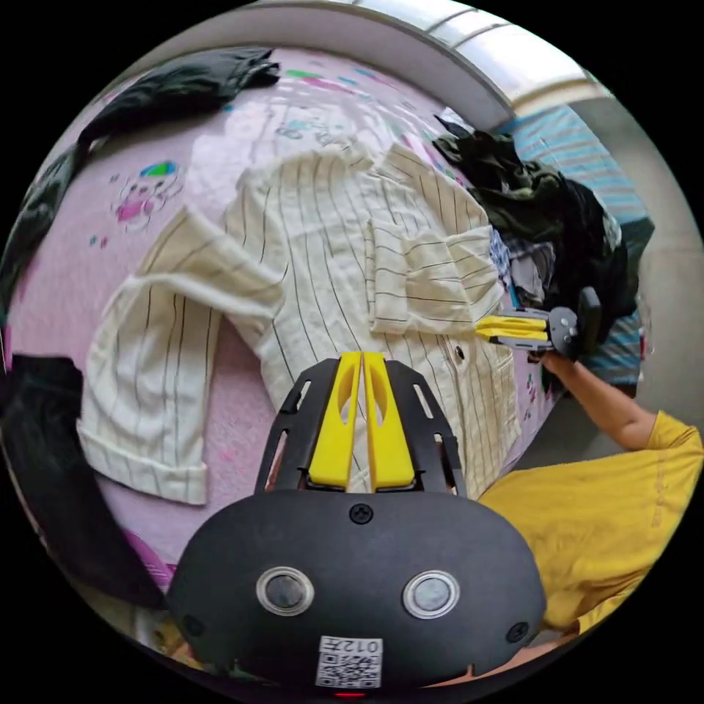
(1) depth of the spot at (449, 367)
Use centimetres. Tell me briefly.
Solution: It's roughly 29.1 centimeters from the lens.
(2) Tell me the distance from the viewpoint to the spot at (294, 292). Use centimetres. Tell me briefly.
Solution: Depth: 17.8 centimeters.
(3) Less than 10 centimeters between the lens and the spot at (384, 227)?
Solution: No
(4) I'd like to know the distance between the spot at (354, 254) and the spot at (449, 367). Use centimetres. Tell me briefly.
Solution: Close to 20.8 centimeters.
